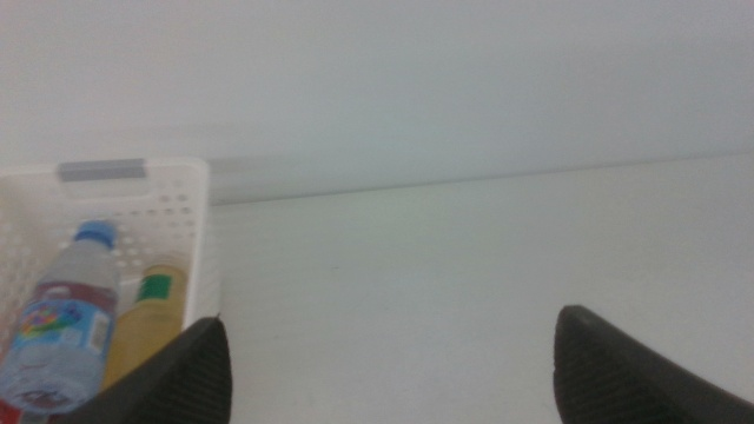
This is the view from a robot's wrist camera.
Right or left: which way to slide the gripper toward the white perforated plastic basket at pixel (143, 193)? I'm going with left.
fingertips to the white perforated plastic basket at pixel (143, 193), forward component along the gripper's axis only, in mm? 362 mm ahead.
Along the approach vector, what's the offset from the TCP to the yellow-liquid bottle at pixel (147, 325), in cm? About 29.0 cm along the axis.
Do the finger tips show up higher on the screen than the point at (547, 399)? Yes.
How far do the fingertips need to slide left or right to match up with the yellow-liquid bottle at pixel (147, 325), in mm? From here, 198 mm to the left.
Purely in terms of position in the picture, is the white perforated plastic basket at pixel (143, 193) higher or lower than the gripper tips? In the picture, the white perforated plastic basket at pixel (143, 193) appears higher than the gripper tips.
